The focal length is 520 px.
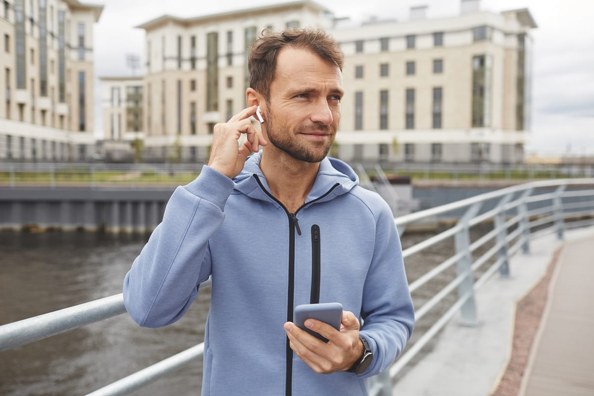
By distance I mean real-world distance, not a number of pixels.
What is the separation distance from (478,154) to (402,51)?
11.3 metres

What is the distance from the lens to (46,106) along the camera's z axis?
146 feet

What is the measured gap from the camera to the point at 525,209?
21.4 feet

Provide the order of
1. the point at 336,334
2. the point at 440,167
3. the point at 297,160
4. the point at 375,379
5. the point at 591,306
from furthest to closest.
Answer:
1. the point at 440,167
2. the point at 591,306
3. the point at 375,379
4. the point at 297,160
5. the point at 336,334

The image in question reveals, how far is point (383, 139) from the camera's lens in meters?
47.2

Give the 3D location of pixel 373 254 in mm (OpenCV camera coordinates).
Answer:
(231, 168, 1548)

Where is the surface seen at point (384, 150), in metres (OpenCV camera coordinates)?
(7.99, -4.37, 47.22)

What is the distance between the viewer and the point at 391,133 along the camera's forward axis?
1845 inches

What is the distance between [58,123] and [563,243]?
49.0 metres

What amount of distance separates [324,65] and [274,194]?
0.40 meters

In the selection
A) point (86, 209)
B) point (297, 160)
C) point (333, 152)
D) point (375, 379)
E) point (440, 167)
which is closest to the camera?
point (297, 160)

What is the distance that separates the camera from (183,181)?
24.6m

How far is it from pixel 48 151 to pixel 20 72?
792 cm

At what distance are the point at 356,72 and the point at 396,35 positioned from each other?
15.5 feet

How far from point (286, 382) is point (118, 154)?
5975cm

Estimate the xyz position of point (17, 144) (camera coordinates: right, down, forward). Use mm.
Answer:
(-22066, -4195, 40719)

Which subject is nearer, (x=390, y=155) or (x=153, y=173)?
(x=153, y=173)

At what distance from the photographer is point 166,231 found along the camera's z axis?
4.09 ft

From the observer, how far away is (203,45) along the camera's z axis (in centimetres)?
5372

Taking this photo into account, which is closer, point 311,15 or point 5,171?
point 5,171

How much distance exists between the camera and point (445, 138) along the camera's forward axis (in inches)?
1774

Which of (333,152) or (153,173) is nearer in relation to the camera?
(153,173)

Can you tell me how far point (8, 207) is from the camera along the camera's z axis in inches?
963
